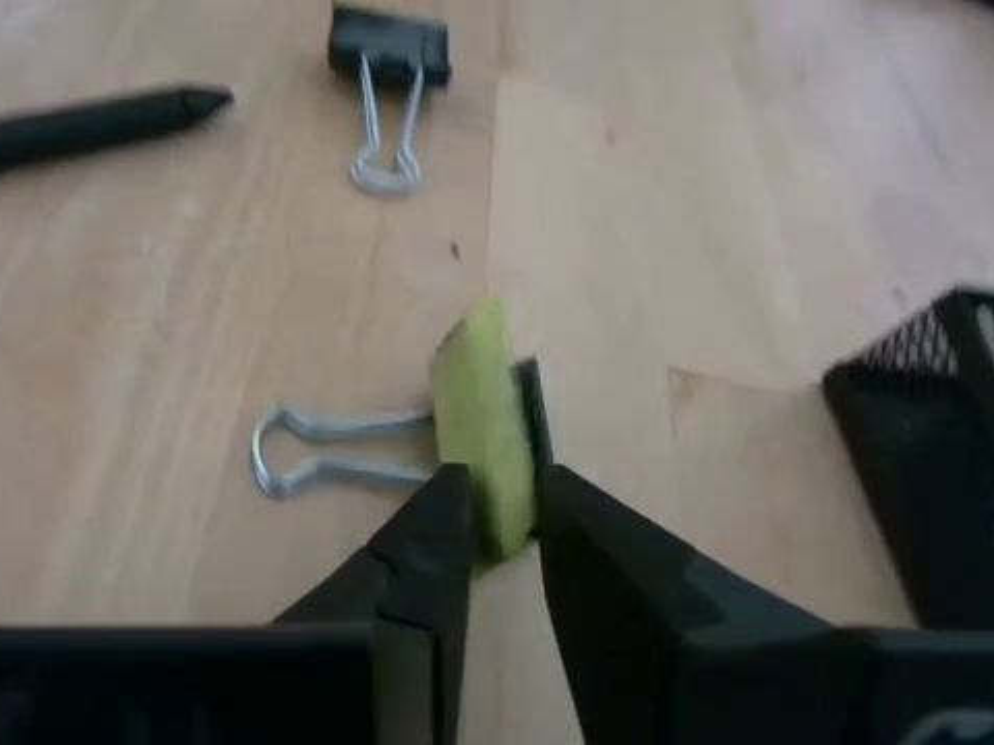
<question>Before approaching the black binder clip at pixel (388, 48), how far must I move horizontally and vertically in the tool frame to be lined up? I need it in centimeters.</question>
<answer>left by 2.3 centimetres / up by 7.5 centimetres</answer>
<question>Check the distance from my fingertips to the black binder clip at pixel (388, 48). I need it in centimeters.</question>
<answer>12.7 centimetres</answer>
